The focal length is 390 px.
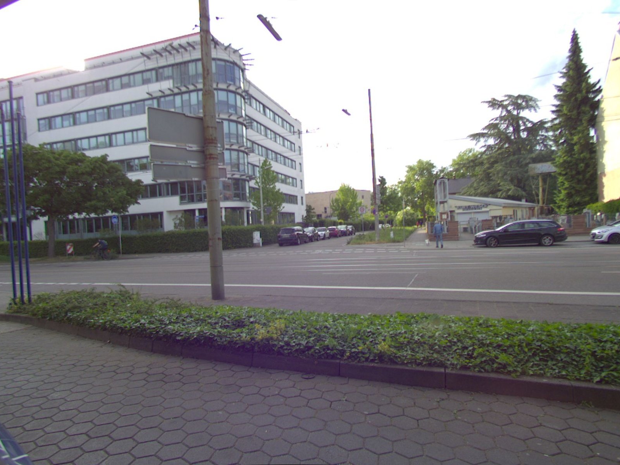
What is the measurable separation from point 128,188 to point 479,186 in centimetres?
6246

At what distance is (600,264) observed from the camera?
1278cm

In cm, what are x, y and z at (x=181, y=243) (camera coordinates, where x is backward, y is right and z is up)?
(-3206, -1079, -93)

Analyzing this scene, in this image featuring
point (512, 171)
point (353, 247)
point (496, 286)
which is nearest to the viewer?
point (496, 286)

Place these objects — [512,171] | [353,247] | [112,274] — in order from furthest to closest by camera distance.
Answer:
[512,171] > [353,247] > [112,274]

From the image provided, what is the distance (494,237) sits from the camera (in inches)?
932

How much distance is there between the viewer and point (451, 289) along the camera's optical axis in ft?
32.6

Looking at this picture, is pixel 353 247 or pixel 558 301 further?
pixel 353 247

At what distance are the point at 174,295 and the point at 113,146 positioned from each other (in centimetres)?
4000

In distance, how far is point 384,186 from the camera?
39601mm

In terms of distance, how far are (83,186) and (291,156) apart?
38837 millimetres

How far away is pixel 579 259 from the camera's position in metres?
14.2

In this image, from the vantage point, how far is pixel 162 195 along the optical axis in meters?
42.1

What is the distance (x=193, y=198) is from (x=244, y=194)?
6544 millimetres

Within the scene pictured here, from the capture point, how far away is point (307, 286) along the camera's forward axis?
37.9 feet

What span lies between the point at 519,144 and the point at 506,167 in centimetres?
722

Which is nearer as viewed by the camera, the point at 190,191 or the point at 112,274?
the point at 112,274

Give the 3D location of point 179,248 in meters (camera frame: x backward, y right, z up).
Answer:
(-32.27, -11.07, -1.35)

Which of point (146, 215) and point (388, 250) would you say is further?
point (146, 215)

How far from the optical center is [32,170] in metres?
28.4

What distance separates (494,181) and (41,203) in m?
71.1

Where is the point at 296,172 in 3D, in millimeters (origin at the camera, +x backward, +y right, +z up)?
(-70839, -2535, 10703)

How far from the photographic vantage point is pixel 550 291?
920cm
